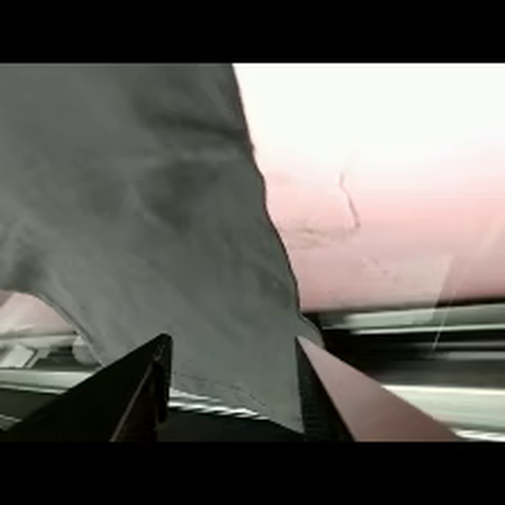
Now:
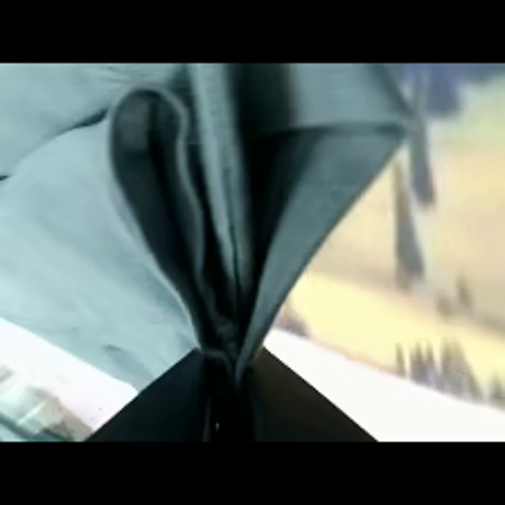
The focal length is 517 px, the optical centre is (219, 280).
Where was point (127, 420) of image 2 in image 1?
on the gripper
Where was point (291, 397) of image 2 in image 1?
on the gripper
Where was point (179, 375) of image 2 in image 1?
on the gripper
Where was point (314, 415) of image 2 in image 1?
on the gripper
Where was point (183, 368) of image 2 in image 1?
on the gripper
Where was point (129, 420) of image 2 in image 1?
on the gripper
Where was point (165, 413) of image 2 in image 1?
on the gripper
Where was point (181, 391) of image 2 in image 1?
on the gripper
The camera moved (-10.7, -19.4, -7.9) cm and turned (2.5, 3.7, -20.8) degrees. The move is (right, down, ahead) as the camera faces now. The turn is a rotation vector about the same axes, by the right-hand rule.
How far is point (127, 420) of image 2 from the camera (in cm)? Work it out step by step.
Same point in image 1: it moves with the camera, so can't triangulate
Estimated depth ~ 12.7 cm
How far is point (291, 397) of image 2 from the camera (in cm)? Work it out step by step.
Same point in image 1: it moves with the camera, so can't triangulate
Estimated depth ~ 14.1 cm
